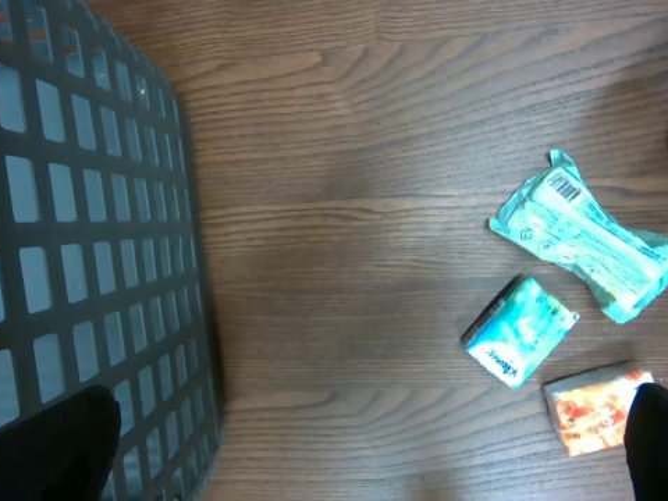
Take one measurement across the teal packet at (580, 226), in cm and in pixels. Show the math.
Actual size ~ 12.4 cm
Edges: (523, 184), (664, 288)
Size in pixels = sqrt((664 - 523)**2 + (288 - 184)**2) = 175 px
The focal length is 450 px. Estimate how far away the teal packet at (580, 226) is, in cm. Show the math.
Depth = focal length * actual size / size in pixels = 450 * 12.4 / 175 = 31.9 cm
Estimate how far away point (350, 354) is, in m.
0.385
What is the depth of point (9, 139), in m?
0.167
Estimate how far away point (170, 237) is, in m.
0.309
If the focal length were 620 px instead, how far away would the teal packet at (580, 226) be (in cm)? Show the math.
Depth = focal length * actual size / size in pixels = 620 * 12.4 / 175 = 43.9 cm
